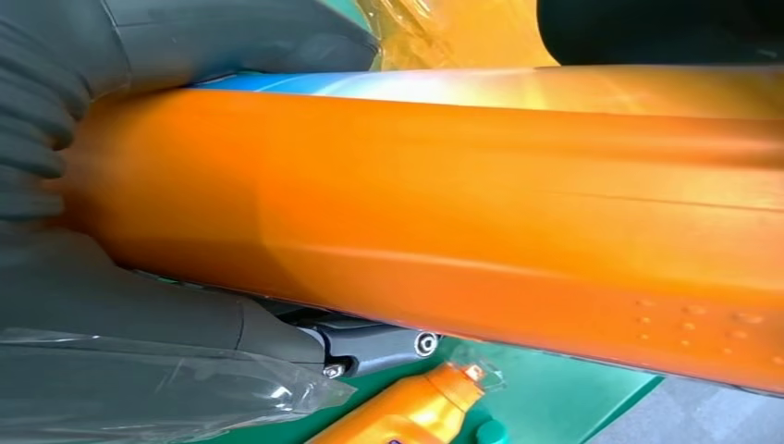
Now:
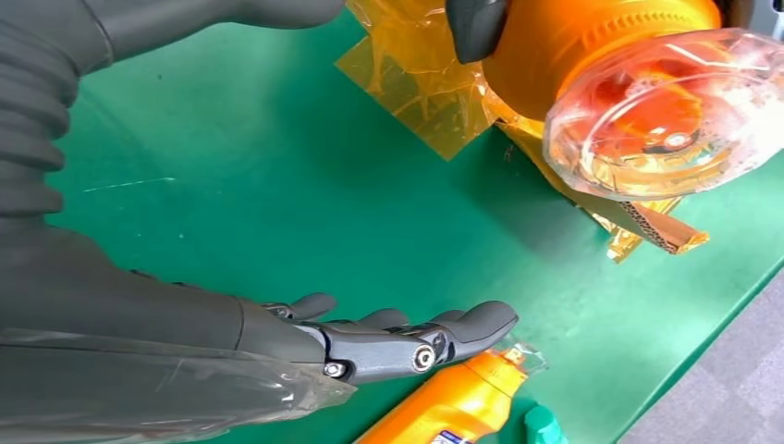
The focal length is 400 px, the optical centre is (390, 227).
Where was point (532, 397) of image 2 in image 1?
[488, 411]
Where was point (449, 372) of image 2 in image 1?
[409, 383]
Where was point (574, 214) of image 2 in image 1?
hidden
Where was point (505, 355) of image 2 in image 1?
[465, 371]
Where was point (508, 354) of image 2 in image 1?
[468, 370]
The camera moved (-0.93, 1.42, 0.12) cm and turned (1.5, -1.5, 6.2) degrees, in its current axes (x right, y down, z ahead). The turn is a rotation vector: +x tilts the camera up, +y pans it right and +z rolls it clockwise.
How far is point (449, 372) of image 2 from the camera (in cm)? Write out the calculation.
Match in image 1: (409, 383)
Lens distortion: small
Without the rotation = (409, 383) rotated by (-1.5, 1.5, -6.2) degrees = (437, 392)
Parallax in y = 392 - 372 = 20 px
Pixels from centre = 392 - 227 = 165 px
Depth = (focal length · move down - pixels from centre · move ahead) / parallax = (400 · 1.42 - 165 · 0.12) / 20 = (568 - 19.8) / 20 = 548.2 / 20 = 27.4 cm
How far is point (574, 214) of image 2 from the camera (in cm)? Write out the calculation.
Match in image 1: hidden, so can't triangulate
Estimated depth ≈ 32.0 cm
